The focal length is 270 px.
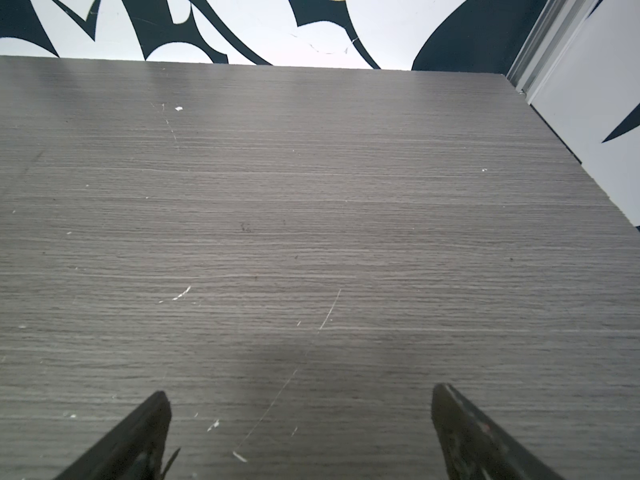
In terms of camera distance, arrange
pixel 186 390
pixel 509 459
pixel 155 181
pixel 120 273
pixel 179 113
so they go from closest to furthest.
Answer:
pixel 509 459, pixel 186 390, pixel 120 273, pixel 155 181, pixel 179 113

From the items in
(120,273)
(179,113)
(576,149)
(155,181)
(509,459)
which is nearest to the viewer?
(509,459)

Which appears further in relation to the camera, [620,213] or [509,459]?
[620,213]

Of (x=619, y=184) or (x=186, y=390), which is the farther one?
(x=619, y=184)

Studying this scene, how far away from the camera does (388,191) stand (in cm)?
22.6

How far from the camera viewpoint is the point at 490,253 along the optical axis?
0.641ft

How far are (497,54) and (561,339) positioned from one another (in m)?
0.37

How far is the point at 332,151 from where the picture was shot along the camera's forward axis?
0.25 m

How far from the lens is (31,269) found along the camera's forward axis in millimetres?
167

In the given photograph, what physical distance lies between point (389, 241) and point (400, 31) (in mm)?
307

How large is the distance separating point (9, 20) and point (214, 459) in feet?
1.86

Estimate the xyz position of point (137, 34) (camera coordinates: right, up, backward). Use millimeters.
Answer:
(-250, 263, -354)

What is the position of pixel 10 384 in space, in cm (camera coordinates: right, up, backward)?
(-15.7, -6.9, -13.1)

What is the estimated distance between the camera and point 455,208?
0.22 meters

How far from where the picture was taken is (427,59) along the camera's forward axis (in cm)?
37.4

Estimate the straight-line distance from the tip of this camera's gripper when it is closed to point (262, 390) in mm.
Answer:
52

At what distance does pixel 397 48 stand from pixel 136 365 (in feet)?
1.41

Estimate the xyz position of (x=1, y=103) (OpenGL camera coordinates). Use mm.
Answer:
(-353, 141, -282)

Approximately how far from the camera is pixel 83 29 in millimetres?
350

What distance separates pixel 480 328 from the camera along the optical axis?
16.2 cm

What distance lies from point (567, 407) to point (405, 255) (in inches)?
4.19

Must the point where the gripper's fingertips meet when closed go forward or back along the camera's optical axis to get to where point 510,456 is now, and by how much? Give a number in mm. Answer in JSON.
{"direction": "back", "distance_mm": 31}

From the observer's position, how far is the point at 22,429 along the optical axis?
0.397 ft

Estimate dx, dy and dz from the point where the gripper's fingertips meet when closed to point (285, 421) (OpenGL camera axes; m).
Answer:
(-0.012, -0.032, -0.034)

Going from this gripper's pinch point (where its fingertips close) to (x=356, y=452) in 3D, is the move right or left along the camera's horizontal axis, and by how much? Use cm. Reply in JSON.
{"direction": "right", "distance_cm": 2.1}

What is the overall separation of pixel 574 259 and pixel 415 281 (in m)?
0.12
